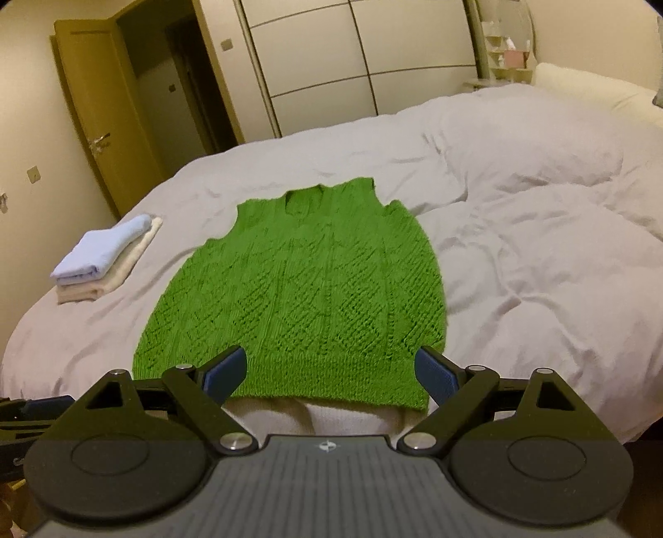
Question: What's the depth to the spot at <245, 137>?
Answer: 2.009 m.

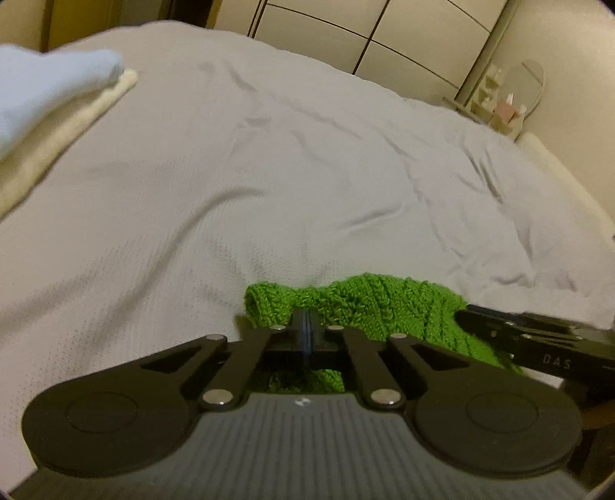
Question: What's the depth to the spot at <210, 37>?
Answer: 0.669 m.

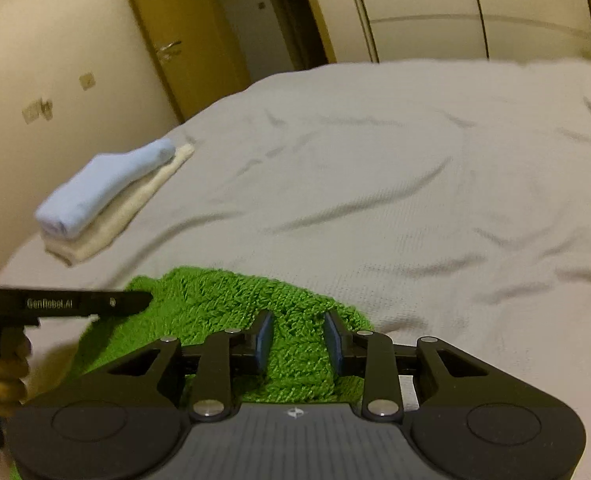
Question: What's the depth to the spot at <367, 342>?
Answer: 0.093 m.

